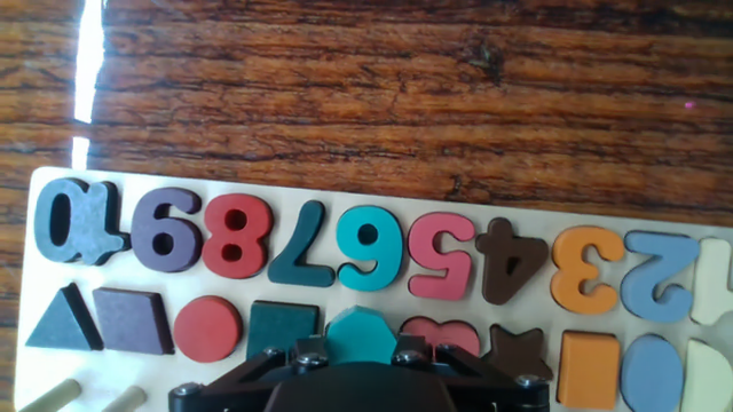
How far away does the spot at pixel (510, 39) sit from the point where this was shot? No need to be exact. The z-distance from the camera to the spot at pixel (510, 39) is 290 millimetres.
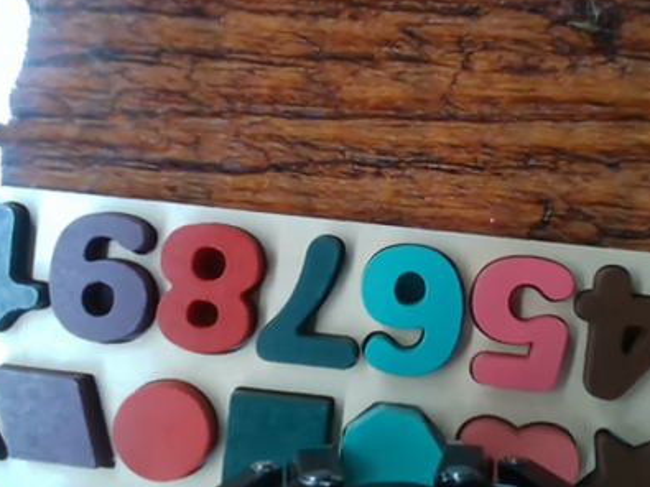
How far away does the spot at pixel (287, 160) sit from the point where this was shot? No need to be exact. The z-distance from the camera to the spot at pixel (287, 160) is 282 millimetres.
